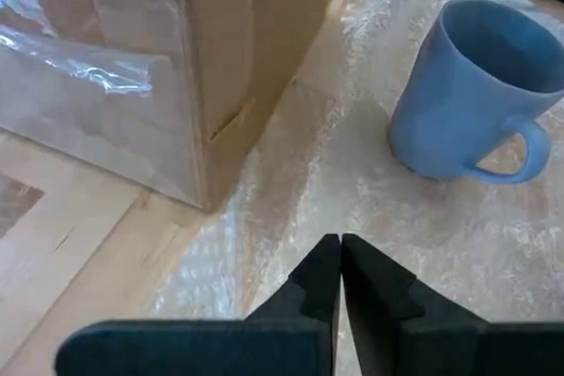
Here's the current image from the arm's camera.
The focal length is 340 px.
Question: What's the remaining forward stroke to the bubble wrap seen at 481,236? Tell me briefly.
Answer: The bubble wrap: 12.4 centimetres.

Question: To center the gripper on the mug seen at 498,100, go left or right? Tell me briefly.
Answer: Should be right.

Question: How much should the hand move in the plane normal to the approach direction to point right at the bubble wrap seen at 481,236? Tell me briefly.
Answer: You'd move 11.4 centimetres right and 6.1 centimetres down.

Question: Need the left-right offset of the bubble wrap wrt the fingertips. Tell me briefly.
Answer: My estimate is 11.4 centimetres right.

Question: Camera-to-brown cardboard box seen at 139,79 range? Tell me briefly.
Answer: The brown cardboard box sits about 14.2 centimetres away.

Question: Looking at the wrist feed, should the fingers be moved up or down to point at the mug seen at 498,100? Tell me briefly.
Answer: Move the hand up.

